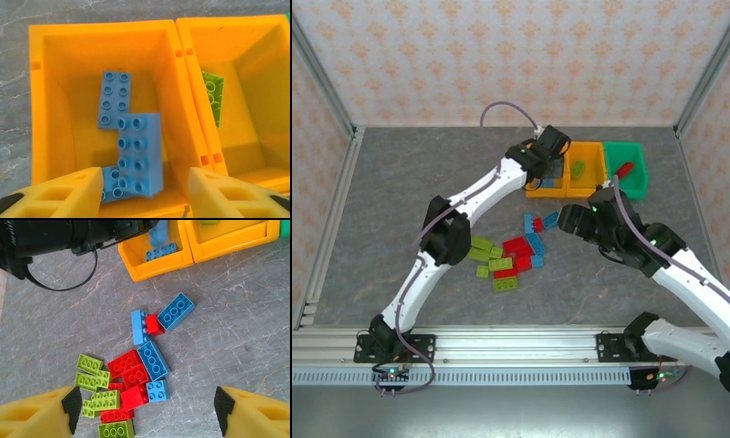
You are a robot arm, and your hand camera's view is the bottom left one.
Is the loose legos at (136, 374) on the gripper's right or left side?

Left for the loose legos at (136, 374).

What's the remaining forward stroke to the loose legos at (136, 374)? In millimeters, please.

Around 178mm to go.

